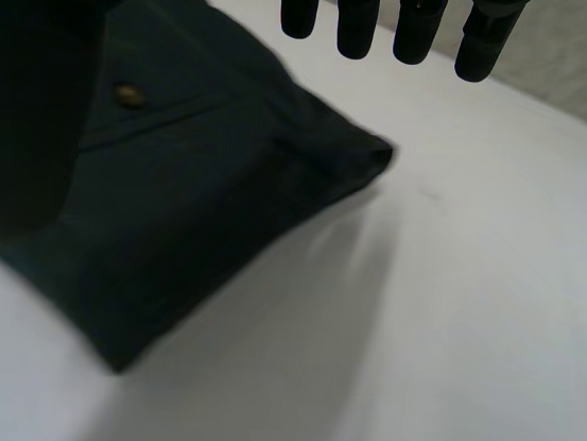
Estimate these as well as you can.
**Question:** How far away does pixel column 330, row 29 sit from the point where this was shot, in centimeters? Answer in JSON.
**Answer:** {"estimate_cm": 52.9}

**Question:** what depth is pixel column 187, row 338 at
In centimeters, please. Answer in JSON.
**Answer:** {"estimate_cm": 25.2}

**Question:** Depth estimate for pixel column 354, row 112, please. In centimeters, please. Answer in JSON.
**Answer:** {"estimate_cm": 43.7}

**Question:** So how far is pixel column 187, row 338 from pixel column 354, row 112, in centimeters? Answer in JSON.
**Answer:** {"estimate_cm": 29.0}

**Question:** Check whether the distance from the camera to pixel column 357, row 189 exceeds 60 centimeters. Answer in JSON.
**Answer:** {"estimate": false}

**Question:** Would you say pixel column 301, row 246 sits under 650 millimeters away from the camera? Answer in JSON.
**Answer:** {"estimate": true}

